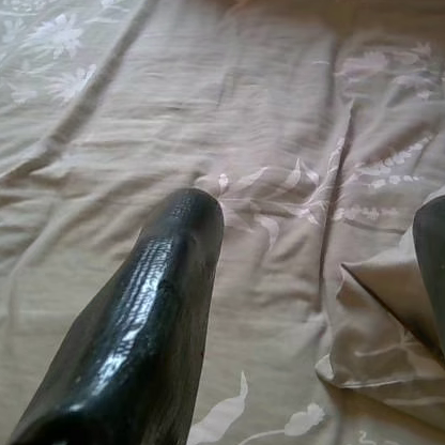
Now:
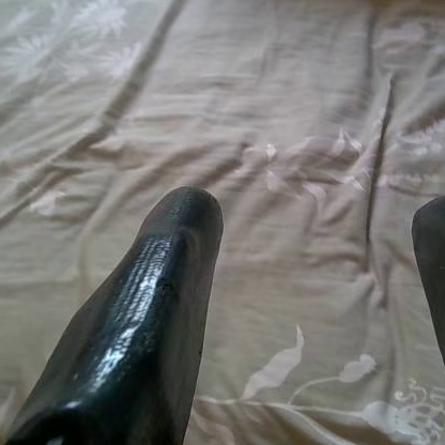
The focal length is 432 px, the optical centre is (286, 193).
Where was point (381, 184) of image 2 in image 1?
[337, 218]
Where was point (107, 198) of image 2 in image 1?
[46, 229]
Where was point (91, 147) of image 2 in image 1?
[33, 173]
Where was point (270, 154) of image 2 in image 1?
[222, 184]
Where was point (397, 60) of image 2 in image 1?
[358, 89]
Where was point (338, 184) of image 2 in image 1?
[292, 217]
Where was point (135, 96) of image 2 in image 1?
[84, 120]
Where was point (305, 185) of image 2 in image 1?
[257, 218]
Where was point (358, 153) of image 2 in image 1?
[315, 185]
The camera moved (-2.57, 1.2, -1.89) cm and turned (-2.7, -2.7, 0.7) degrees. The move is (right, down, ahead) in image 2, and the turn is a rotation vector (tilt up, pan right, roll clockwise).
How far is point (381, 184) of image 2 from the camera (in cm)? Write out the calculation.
In image 1: (337, 218)
Lens distortion: small
Corrected for the turn = (337, 218) rotated by (2.7, 2.7, -0.7) degrees = (358, 197)
Shift in x = 358 - 381 = -23 px
Pixels from centre = 358 - 286 = 72 px
Depth = (focal length * move right - pixels from centre * move ahead) / shift = (432 * (-2.57) - 72 * (-1.89)) / (-23) = (-1110.24 - (-136.08)) / (-23) = -974.16 / (-23) = 42.4 cm
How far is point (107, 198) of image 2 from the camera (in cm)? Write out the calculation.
In image 1: (46, 229)
Lens distortion: small
Corrected for the turn = (46, 229) rotated by (2.7, 2.7, -0.7) degrees = (73, 211)
Shift in x = 73 - 107 = -34 px
Pixels from centre = 73 - 286 = -213 px
Depth = (focal length * move right - pixels from centre * move ahead) / shift = (432 * (-2.57) - (-213) * (-1.89)) / (-34) = (-1110.24 - 402.57) / (-34) = -1512.81 / (-34) = 44.5 cm
